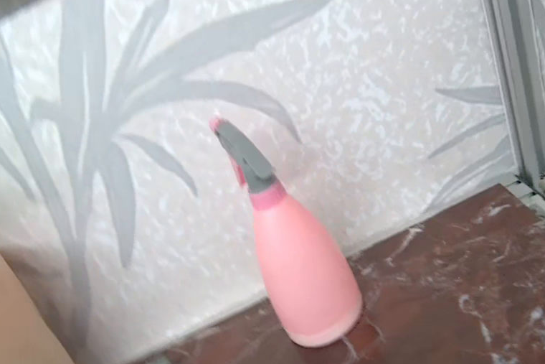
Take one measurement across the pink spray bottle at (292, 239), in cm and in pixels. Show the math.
Actual size ≈ 18.5 cm
Edge pixels: (255, 145), (333, 340)
Size in pixels = √((333 − 255)² + (340 − 145)²) = 210 px
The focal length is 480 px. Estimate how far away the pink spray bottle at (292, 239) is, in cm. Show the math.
Depth = focal length × actual size / size in pixels = 480 × 18.5 / 210 = 42.3 cm
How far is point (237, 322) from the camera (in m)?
0.54
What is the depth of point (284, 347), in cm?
48.1
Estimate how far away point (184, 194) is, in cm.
53.3
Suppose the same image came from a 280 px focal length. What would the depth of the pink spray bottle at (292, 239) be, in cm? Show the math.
Depth = focal length × actual size / size in pixels = 280 × 18.5 / 210 = 24.7 cm
